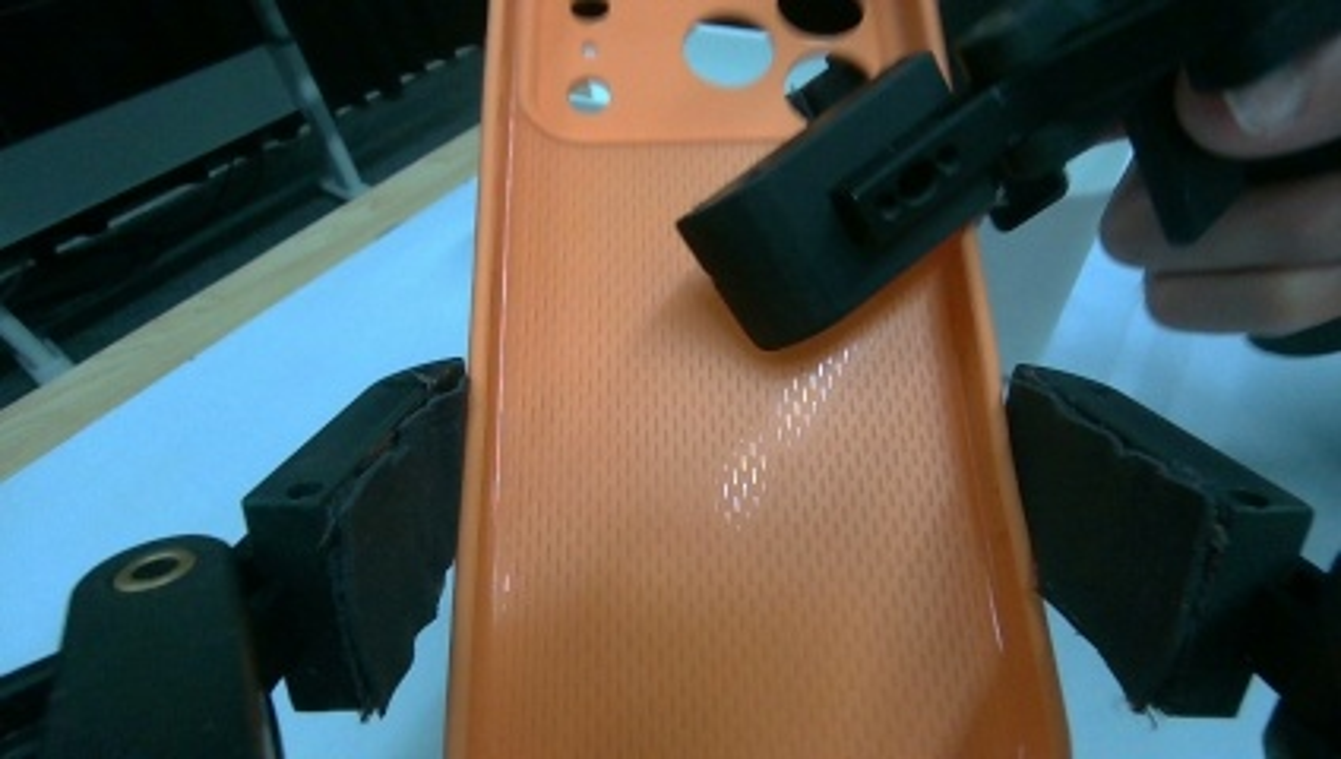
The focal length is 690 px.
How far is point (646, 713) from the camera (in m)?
0.084
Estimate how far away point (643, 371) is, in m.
0.097
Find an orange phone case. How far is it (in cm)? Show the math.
Location: (747, 573)
Opposite edges: (472, 379), (997, 379)
Apparent size = 997 - 472 = 525 px
Physical size ≈ 6.9 cm
Depth = focal length · physical size / apparent size = 690 · 6.9 / 525 = 9.1 cm
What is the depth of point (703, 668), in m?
0.085
